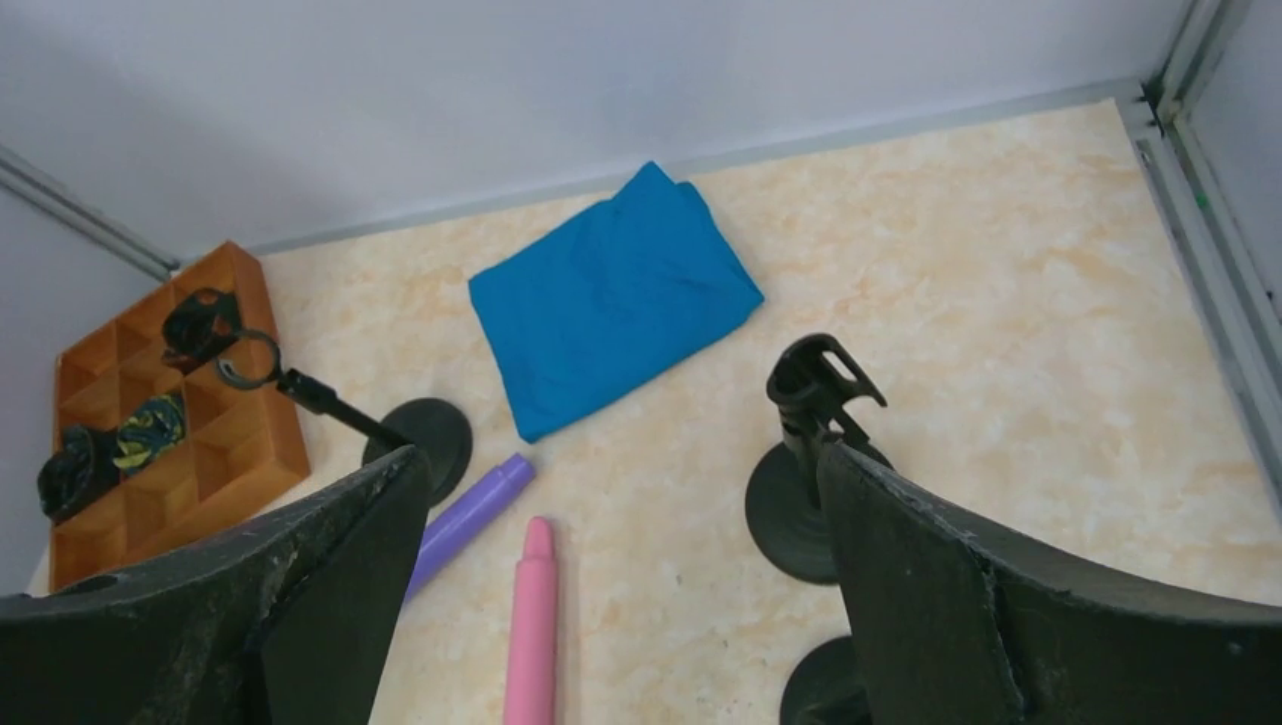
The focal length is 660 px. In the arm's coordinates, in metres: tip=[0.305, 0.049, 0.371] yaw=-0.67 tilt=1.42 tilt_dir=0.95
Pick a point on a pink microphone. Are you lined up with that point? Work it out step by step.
Pink microphone: pixel (532, 626)
Where the gripper would land if lowered vertically: (793, 658)
Gap right in the image: about -0.182 m
Gap up in the image: about 0.024 m
Image right, in the arm's axes = (cos(yaw), sin(yaw)) = (cos(-0.67), sin(-0.67)) = (0.784, -0.621)
Image up, in the arm's axes = (-sin(yaw), cos(yaw)) = (0.621, 0.784)
Move = gap right * image right + gap up * image up = -0.182 * (0.784, -0.621) + 0.024 * (0.621, 0.784) = (-0.128, 0.132) m
Goal = tip + move = (0.305, 0.049) + (-0.128, 0.132) = (0.177, 0.181) m
Distance to move = sqrt((-0.128)^2 + 0.132^2) = 0.184 m
Lined up (within 0.02 m)? 0.184 >= 0.02, so no
